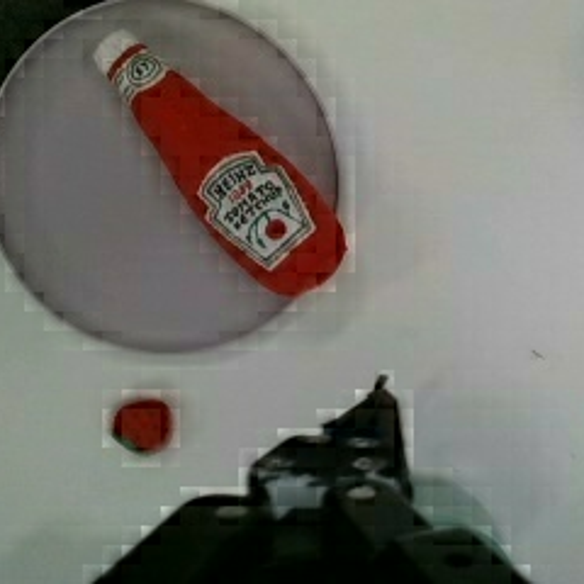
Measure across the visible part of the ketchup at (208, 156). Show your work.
Actual size ≈ 21.6 cm
Endpoints: (99, 47), (327, 276)
Size in the image = √((327 - 99)² + (276 - 47)²) = 323 px
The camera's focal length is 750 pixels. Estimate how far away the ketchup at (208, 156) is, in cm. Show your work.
Depth = focal length × actual size / size in the image = 750 × 21.6 / 323 = 50.2 cm
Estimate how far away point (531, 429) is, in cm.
53.1
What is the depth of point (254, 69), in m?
0.528
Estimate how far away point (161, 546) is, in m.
0.094
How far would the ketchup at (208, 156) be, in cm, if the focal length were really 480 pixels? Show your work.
Depth = focal length × actual size / size in the image = 480 × 21.6 / 323 = 32.1 cm
